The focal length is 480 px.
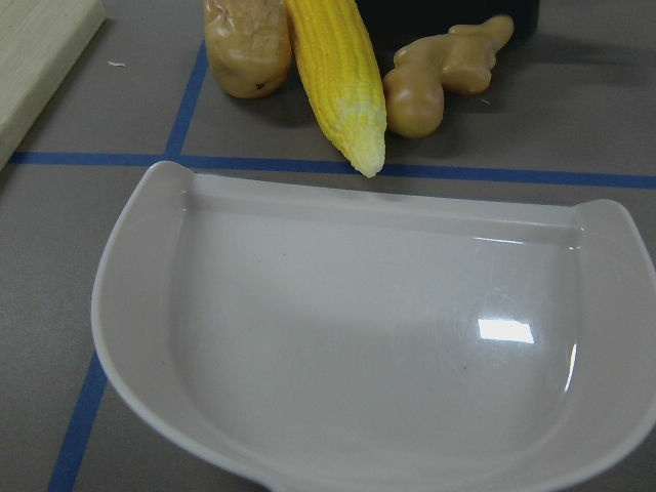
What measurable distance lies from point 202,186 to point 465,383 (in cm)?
17.3

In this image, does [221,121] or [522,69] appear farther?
[522,69]

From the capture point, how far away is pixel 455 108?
12.30 inches

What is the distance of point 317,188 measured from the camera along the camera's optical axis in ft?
0.888

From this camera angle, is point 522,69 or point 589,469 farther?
point 522,69

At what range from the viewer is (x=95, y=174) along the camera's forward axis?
0.917ft

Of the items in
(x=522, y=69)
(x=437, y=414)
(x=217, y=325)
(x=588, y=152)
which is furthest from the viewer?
(x=522, y=69)

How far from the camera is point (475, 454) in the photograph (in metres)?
0.191

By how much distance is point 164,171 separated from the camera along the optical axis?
264 mm

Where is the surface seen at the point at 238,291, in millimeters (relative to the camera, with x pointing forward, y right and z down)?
(234, -44, 21)

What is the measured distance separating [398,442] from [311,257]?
0.097 m

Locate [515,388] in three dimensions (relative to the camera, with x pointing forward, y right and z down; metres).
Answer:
(0.206, 0.081, 0.061)

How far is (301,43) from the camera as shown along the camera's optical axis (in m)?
0.286

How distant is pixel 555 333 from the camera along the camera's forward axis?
22.0 cm

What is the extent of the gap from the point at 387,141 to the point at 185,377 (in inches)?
7.07

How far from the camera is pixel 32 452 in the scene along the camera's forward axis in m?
0.193

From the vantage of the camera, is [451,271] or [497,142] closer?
[451,271]

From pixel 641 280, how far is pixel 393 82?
165 mm

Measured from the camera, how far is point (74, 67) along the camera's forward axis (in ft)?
1.109

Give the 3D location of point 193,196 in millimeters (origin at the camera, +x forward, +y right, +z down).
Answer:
(268, -76, -30)

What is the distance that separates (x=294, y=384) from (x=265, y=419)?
19 millimetres

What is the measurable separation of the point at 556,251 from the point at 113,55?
0.323 meters

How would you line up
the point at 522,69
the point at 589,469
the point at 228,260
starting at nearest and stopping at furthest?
the point at 589,469
the point at 228,260
the point at 522,69
